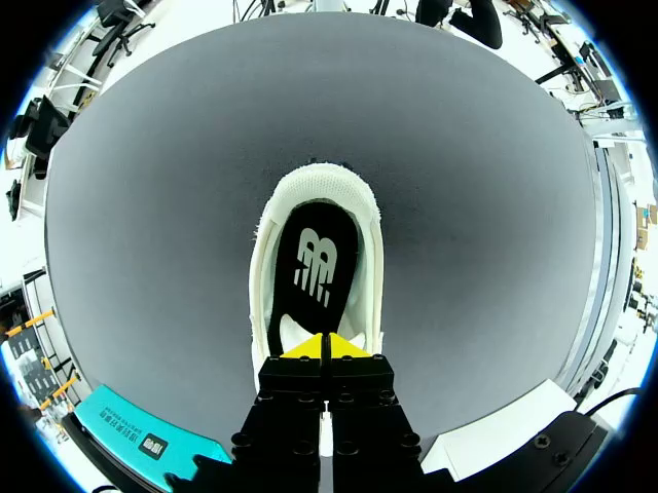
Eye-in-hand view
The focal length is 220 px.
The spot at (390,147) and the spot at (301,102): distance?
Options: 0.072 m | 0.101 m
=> 0.101 m
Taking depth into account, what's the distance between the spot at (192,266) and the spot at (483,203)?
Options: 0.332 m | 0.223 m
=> 0.332 m
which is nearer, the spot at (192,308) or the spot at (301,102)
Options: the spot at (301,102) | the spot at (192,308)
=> the spot at (301,102)
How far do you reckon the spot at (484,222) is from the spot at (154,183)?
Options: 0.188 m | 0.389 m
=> 0.389 m
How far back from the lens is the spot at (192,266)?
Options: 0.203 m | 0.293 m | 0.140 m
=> 0.203 m
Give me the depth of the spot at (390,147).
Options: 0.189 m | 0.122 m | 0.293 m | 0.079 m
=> 0.189 m
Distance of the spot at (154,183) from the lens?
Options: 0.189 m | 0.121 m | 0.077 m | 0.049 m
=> 0.189 m
